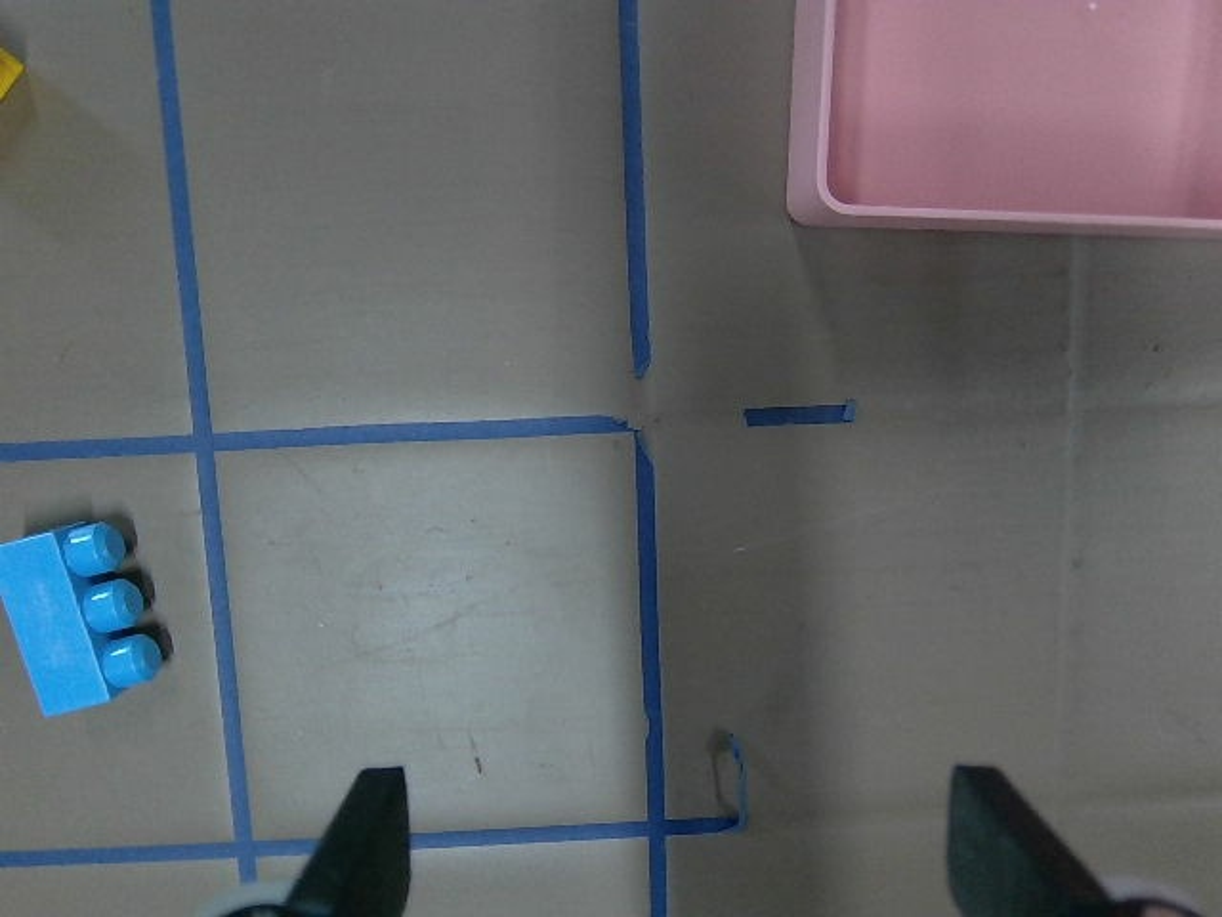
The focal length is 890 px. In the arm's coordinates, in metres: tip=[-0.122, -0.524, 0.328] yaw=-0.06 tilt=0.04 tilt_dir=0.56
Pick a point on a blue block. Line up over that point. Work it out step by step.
Blue block: at (81, 642)
Spot straight below the gripper: (622, 511)
Error right in the picture ≈ -0.289 m
Error up in the picture ≈ -0.059 m
Picture right, in the arm's axes = (cos(yaw), sin(yaw)) = (cos(-0.06), sin(-0.06)) = (0.998, -0.060)
Picture up, in the arm's axes = (-sin(yaw), cos(yaw)) = (0.060, 0.998)
Move = error right * picture right + error up * picture up = -0.289 * (0.998, -0.060) + (-0.059) * (0.060, 0.998) = (-0.292, -0.042) m
New position = tip + move = (-0.122, -0.524) + (-0.292, -0.042) = (-0.414, -0.566) m
Length of the move = sqrt((-0.292)^2 + (-0.042)^2) = 0.295 m
Lined up already (within 0.02 m)? 0.295 >= 0.02, so no
